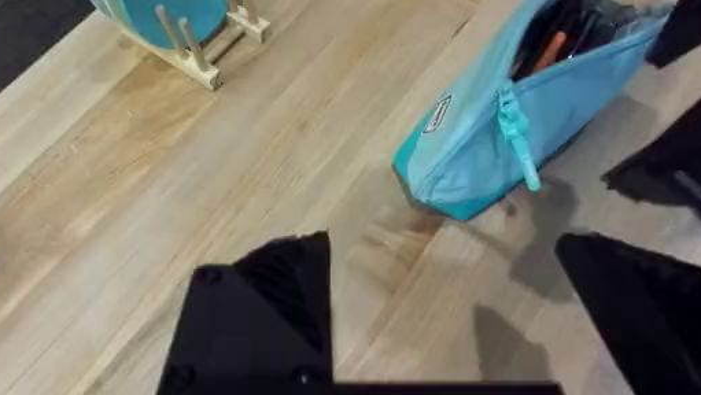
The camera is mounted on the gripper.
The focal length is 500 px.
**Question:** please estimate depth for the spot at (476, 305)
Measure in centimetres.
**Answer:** Somewhere near 36.4 centimetres.

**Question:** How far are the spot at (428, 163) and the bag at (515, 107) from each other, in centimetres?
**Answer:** Estimated: 6.7 centimetres.

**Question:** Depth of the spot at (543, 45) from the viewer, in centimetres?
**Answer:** 41.2 centimetres, roughly.

